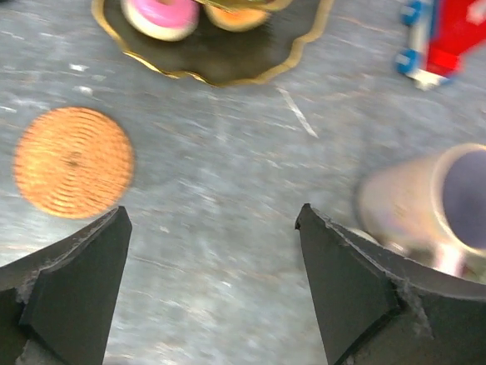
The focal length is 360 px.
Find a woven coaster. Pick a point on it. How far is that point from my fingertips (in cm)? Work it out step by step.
Where the fingertips would meet: pixel (214, 215), depth ≈ 15.0 cm
Woven coaster: pixel (73, 160), depth ≈ 34.2 cm
Forward = object depth − fingertip depth = 34.2 − 15.0 = 19.2 cm
Right of the fingertips ≈ -13.6 cm
Down from the fingertips ≈ -3.0 cm
Total distance = √(forward² + right² + down²) = √(19.2² + (-13.6)² + (-3.0)²) = 23.7 cm
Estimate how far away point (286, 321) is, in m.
0.355
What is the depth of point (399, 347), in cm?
7.0
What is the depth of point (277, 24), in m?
0.375
